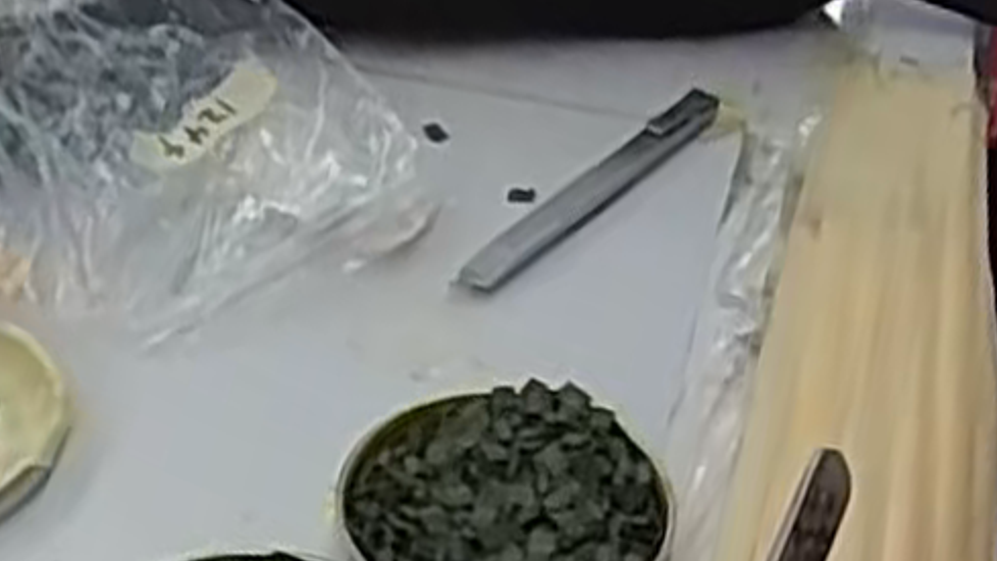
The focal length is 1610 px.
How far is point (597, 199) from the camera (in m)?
0.494
